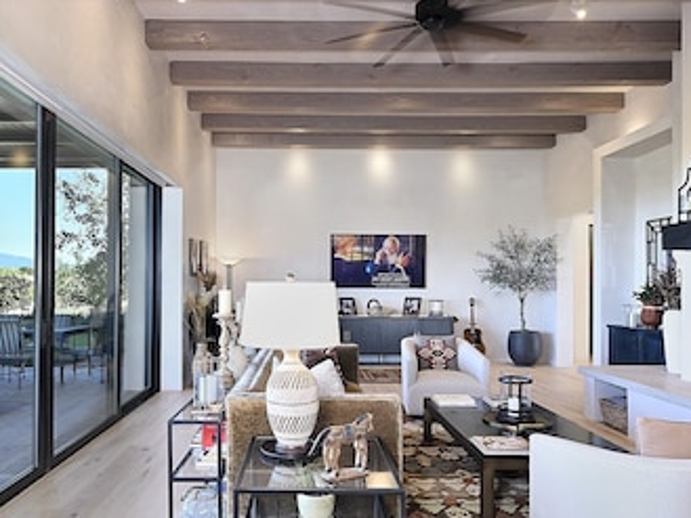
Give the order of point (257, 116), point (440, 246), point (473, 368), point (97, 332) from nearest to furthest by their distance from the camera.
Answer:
point (97, 332)
point (473, 368)
point (257, 116)
point (440, 246)

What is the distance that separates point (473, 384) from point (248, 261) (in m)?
5.29

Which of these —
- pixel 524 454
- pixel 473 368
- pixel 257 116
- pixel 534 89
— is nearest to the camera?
pixel 524 454

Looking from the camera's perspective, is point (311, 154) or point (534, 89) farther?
point (311, 154)

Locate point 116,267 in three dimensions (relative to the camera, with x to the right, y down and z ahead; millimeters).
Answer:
(-2075, 82, 5525)

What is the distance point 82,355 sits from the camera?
467 centimetres

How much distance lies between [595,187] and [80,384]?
6962 millimetres

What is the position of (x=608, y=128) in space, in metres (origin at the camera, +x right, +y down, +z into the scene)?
(3.30, -1.63, 8.35)

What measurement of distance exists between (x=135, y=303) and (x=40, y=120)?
2.83 m

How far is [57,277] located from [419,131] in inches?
229

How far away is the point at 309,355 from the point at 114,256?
1.96m

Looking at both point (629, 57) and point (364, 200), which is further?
point (364, 200)

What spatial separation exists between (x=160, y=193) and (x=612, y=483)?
20.2 feet

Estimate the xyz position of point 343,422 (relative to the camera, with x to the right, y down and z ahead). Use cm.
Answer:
(-2, 79, 298)

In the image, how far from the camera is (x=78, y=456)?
14.5 feet

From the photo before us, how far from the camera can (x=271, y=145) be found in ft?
32.2

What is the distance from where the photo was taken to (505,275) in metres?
10.1

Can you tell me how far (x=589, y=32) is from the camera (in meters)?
5.98

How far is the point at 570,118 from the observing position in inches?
355

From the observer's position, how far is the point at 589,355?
1037 centimetres

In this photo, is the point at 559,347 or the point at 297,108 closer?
the point at 297,108

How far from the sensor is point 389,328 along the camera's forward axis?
980 centimetres

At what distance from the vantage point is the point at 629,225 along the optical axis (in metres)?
8.82
